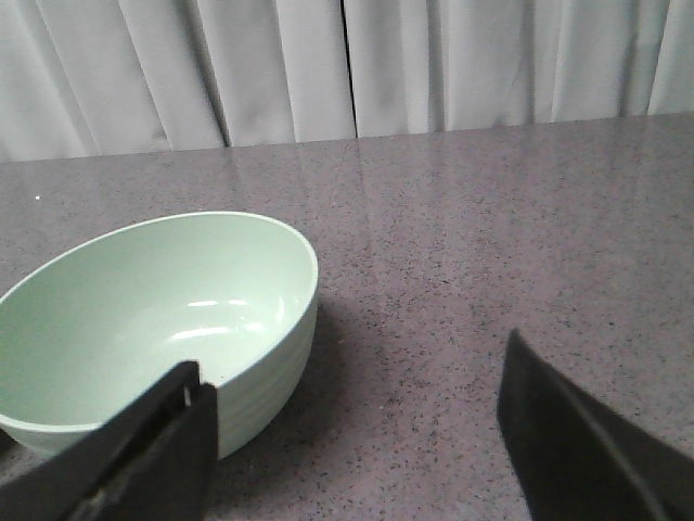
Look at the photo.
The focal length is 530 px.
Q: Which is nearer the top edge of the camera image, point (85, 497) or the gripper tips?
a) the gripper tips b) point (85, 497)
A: a) the gripper tips
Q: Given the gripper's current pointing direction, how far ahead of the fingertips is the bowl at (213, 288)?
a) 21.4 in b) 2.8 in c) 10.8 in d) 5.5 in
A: c) 10.8 in
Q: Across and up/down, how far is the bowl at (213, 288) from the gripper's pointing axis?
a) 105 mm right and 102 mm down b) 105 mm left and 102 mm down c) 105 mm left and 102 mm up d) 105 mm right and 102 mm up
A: b) 105 mm left and 102 mm down
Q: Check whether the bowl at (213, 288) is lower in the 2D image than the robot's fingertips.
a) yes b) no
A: b) no
